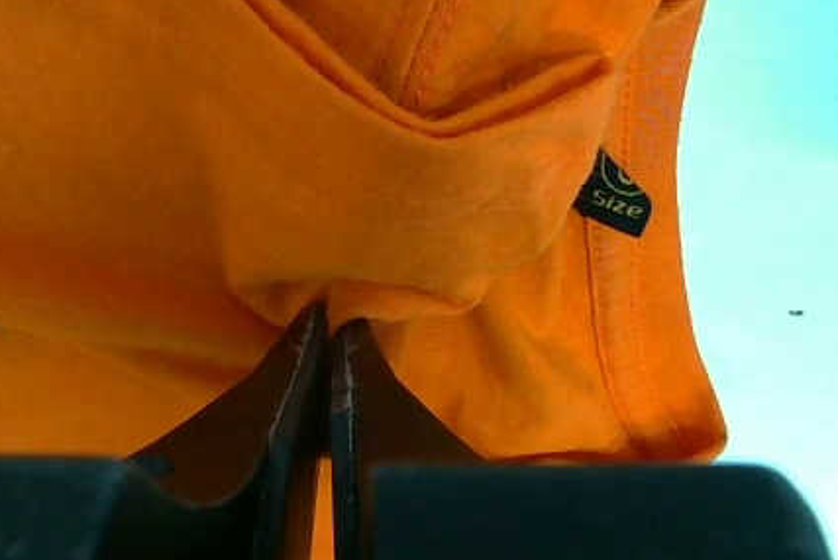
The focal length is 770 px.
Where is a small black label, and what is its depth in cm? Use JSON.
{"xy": [613, 201], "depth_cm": 15.7}
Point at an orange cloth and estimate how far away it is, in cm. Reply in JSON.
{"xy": [134, 59], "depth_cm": 13.0}
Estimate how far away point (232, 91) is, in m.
0.126
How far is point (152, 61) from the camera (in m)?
0.129
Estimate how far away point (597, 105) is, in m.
0.121
